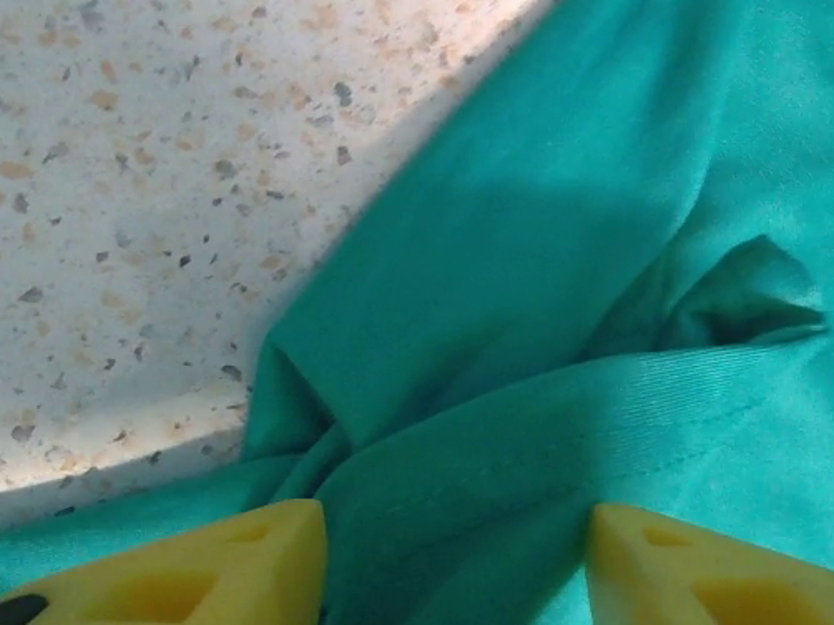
remaining end effector advance to the teal cloth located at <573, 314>? Roughly is fine.
Answer:
4 centimeters
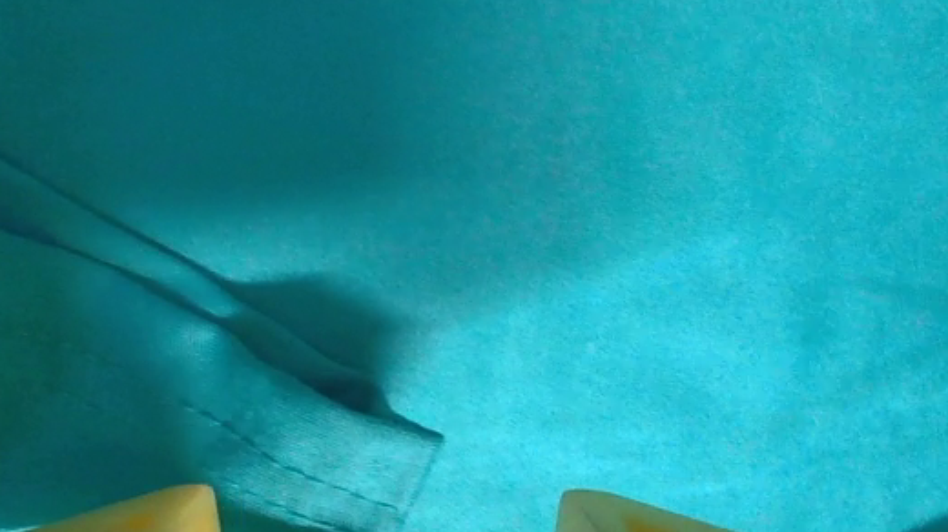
remaining end effector advance to the cloth located at <542, 146>? Roughly is fine.
Answer:
4 centimeters
